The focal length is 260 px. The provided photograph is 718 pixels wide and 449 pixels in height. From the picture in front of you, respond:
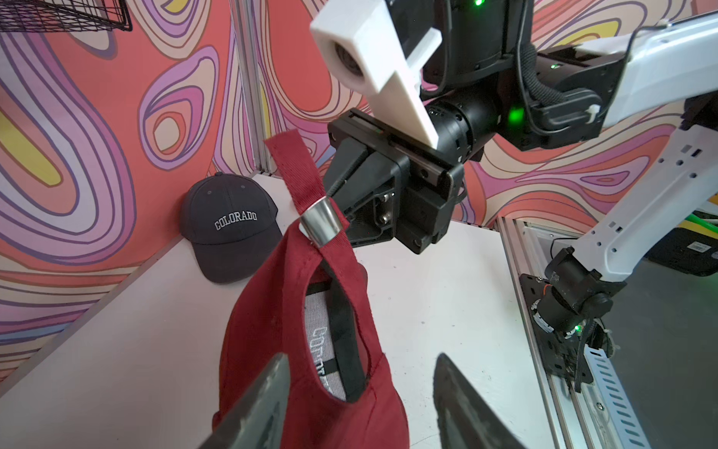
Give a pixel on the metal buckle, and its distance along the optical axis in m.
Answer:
(321, 223), 0.141 m

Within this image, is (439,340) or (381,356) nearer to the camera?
(381,356)

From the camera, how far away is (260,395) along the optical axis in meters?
0.073

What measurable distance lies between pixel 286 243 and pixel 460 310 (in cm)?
42.7

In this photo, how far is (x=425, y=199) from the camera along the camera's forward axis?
0.579 feet

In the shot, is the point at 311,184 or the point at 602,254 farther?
the point at 602,254

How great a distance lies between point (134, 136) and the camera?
0.458 meters

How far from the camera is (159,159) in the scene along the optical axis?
511 millimetres

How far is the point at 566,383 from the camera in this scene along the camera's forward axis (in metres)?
0.407

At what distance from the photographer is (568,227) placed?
700 mm

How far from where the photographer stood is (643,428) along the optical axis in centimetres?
36.8

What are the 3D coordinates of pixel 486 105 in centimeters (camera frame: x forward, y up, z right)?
(21.0, 9.1, 10.4)

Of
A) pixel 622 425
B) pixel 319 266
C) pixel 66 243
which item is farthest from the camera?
pixel 66 243

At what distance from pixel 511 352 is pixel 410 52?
0.475 meters

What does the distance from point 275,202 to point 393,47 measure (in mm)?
607

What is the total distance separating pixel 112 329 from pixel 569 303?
721 mm

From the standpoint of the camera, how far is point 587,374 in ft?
1.336

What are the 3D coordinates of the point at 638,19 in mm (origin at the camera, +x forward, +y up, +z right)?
(460, 346, 502)
